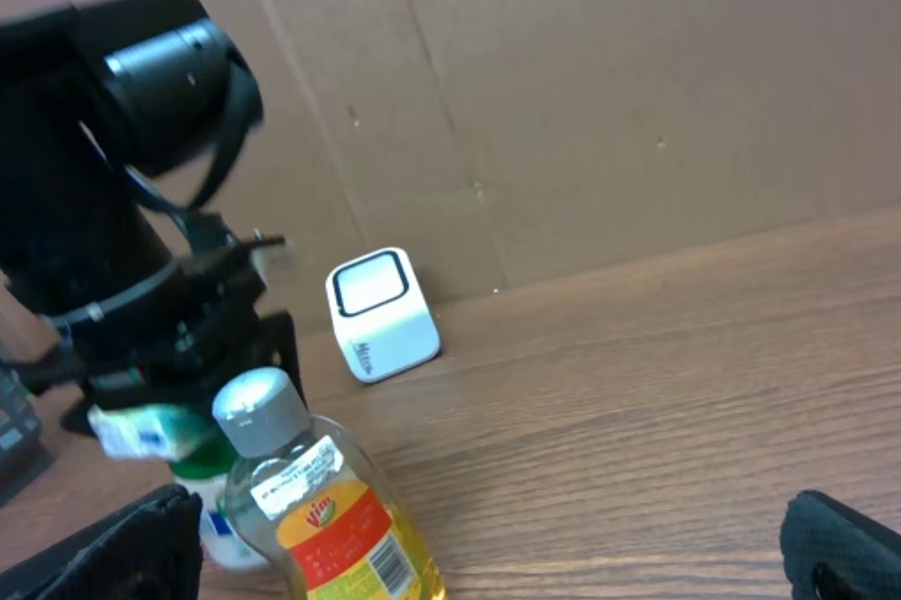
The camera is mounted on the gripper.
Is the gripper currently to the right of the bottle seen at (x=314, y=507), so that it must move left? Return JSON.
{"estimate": true}
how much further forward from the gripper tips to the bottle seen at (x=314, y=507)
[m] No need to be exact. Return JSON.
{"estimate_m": 0.10}
